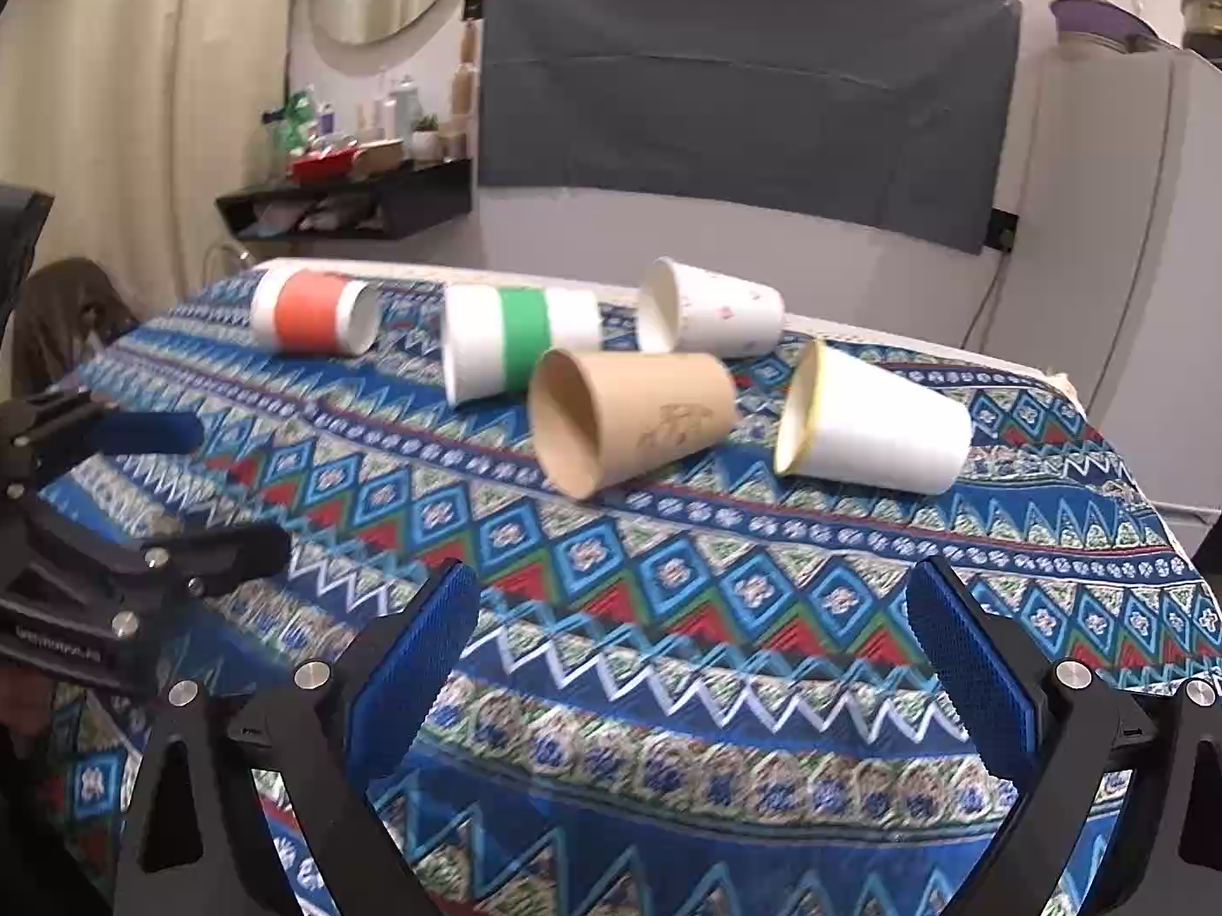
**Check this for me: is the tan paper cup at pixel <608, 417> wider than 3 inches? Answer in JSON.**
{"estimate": false}

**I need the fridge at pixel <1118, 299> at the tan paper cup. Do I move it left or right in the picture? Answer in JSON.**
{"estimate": "left"}

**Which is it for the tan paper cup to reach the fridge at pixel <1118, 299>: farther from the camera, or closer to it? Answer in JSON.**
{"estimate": "farther"}

